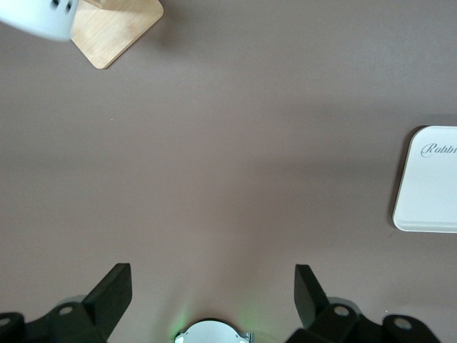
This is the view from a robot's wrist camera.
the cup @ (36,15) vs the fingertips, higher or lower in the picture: higher
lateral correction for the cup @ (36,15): left
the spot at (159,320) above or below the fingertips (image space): below
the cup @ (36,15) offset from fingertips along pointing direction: 9.1 centimeters
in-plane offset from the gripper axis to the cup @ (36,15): 15.9 centimeters left, 19.3 centimeters up
